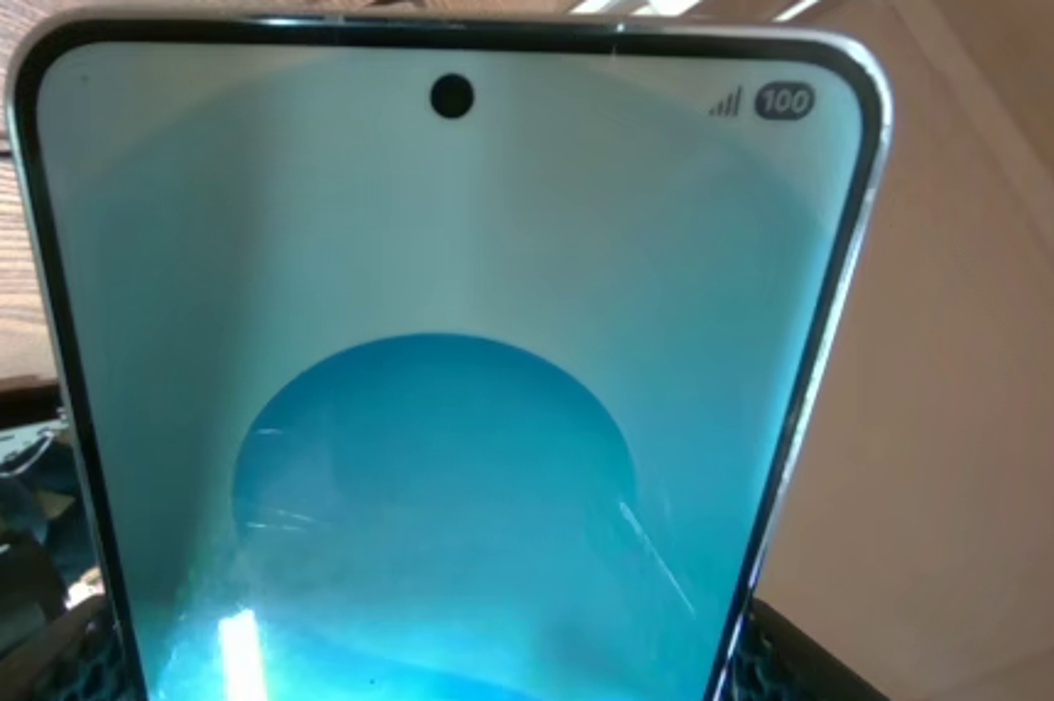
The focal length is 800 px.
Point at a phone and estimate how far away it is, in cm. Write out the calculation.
Position in the image: (449, 248)
Endpoints: (69, 405), (807, 405)
Span in the image = 807 − 69 = 738 px
Physical span ≈ 7.2 cm
Depth = focal length × physical span / span in the image = 800 × 7.2 / 738 = 7.8 cm
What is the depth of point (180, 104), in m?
0.066
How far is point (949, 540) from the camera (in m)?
0.792
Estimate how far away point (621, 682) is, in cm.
9.4
